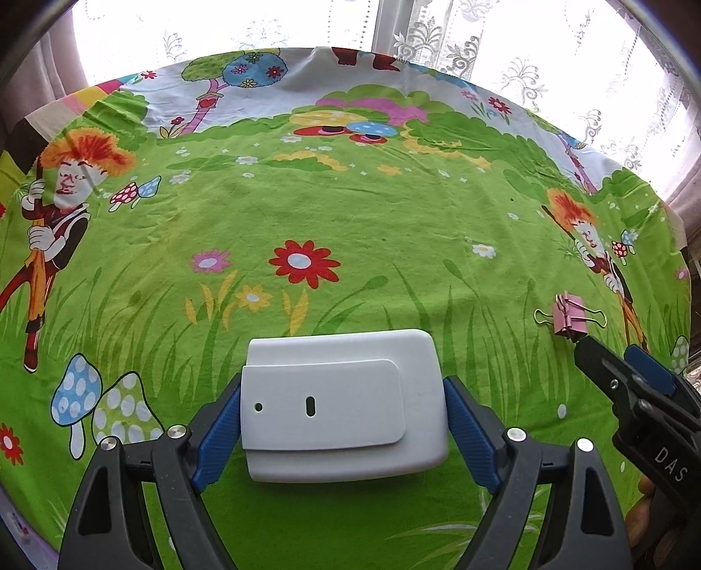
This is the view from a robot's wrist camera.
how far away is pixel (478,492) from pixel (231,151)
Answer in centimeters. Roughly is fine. Close to 32 cm.
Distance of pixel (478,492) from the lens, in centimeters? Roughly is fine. 10 cm.
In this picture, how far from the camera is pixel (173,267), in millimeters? Approximately 142 mm.
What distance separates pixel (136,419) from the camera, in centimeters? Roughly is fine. The camera is 10 cm from pixel (136,419).
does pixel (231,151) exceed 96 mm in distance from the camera Yes.
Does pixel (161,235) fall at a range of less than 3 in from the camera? No.
